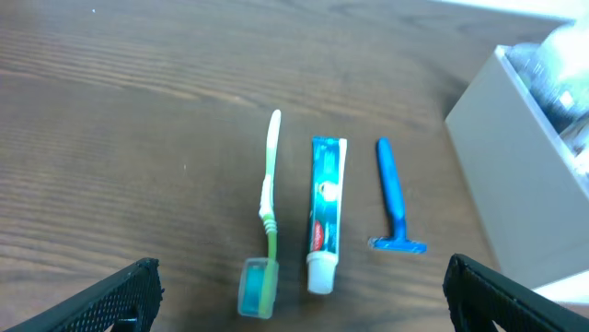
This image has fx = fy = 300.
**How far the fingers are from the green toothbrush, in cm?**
About 11.0 centimeters

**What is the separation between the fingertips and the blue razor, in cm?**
About 15.6 centimeters

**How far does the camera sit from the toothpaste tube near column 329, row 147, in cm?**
About 27.7 centimeters

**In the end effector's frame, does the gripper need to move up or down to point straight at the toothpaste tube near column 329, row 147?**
Down

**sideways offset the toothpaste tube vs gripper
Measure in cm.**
Right by 3.1 centimeters

